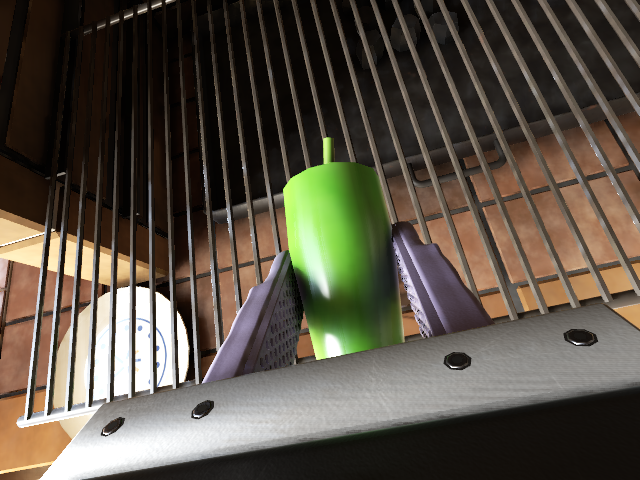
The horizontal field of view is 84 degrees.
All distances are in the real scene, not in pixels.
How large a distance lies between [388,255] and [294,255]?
4.2cm

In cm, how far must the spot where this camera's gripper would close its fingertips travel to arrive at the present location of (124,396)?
20.5

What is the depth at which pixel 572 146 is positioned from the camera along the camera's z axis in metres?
0.483

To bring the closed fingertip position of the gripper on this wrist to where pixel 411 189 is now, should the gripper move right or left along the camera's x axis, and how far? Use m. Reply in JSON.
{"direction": "right", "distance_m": 0.053}

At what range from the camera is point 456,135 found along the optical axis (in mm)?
519

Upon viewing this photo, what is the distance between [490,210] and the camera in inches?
18.87

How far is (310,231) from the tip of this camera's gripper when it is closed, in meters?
0.039

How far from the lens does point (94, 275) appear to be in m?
0.298

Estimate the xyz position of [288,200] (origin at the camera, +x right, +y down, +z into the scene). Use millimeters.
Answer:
(-15, -19, 170)

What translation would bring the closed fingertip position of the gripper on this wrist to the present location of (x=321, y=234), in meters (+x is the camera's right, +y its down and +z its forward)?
(-0.013, -0.012, -0.035)

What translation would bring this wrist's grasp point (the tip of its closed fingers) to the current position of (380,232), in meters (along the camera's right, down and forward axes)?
(0.013, -0.012, -0.030)

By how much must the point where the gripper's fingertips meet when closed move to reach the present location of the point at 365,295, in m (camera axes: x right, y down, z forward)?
(0.005, 0.013, -0.041)

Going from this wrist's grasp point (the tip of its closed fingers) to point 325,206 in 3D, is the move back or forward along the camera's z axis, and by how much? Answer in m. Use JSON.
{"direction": "back", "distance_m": 0.032}

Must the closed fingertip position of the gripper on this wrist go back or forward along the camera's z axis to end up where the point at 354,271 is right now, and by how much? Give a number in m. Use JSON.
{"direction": "back", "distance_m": 0.040}

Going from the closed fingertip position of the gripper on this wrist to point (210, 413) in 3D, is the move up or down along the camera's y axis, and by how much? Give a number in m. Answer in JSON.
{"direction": "down", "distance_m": 0.025}

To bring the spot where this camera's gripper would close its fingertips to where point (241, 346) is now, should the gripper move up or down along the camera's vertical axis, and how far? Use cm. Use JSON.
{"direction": "down", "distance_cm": 2.4}

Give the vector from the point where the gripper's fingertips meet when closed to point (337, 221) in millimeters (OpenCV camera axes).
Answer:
(-7, -17, -35)

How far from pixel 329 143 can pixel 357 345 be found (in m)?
0.102

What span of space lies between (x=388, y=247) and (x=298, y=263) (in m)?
0.041

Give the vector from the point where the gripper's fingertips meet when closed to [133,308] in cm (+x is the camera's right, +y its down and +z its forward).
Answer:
(-16.2, 4.5, 9.6)
